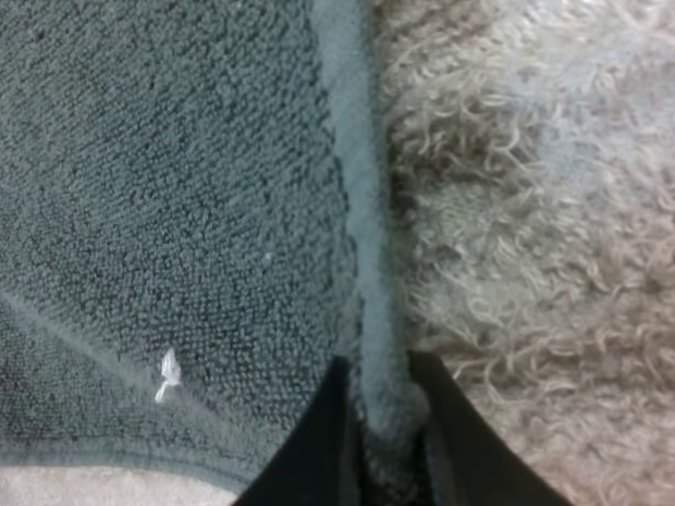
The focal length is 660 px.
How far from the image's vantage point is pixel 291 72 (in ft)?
0.40

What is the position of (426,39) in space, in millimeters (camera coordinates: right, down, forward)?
(16, -39, 123)

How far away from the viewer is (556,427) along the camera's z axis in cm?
12.6

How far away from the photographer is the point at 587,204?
113 millimetres

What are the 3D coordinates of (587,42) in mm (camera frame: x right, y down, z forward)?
(40, -34, 106)

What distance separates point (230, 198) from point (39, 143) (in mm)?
64

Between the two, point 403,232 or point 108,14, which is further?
point 108,14

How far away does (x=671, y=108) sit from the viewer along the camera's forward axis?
0.10 metres

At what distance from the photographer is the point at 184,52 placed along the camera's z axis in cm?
13.7

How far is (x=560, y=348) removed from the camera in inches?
4.79

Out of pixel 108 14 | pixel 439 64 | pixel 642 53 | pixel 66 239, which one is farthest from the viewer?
pixel 66 239

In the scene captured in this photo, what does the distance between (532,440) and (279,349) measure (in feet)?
0.18

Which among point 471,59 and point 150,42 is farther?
point 150,42

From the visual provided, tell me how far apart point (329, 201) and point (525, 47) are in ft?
0.14

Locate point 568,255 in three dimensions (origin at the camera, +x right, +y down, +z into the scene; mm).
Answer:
(41, 0, 117)

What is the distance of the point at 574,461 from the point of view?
126 millimetres

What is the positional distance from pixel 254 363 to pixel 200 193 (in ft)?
0.13

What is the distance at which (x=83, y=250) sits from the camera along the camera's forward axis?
177 mm

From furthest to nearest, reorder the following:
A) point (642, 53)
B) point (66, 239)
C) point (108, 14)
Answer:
1. point (66, 239)
2. point (108, 14)
3. point (642, 53)

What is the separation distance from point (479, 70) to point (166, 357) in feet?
0.33

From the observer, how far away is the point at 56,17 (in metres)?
0.16

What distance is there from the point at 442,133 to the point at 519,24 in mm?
23

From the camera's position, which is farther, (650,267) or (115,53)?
(115,53)
